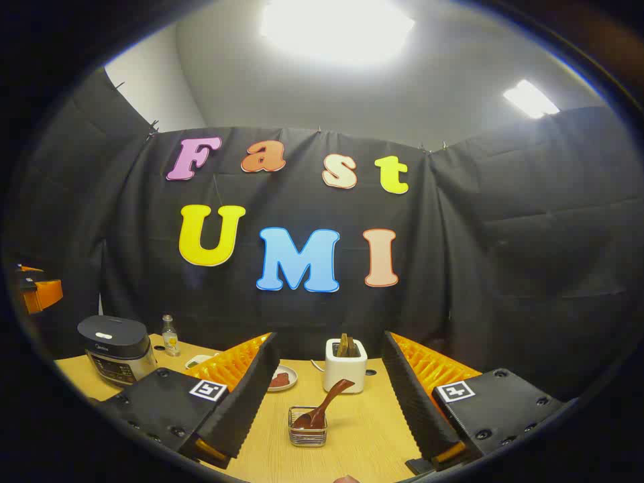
Seen from the camera, the white toaster at x=345, y=365 lies at a depth of 52.1 centimetres.
Seen from the camera, the point at x=352, y=249 lies at a depth of 100.0 centimetres.
Seen from the camera, the point at x=245, y=198 lies at a depth of 98.8 centimetres.
Seen from the camera, the point at x=197, y=122 lies at a depth of 213.9 centimetres.
Seen from the camera, the point at x=452, y=200 lies at a depth of 104.7 centimetres.
Seen from the camera, the point at x=432, y=169 lies at a depth of 120.9 centimetres.
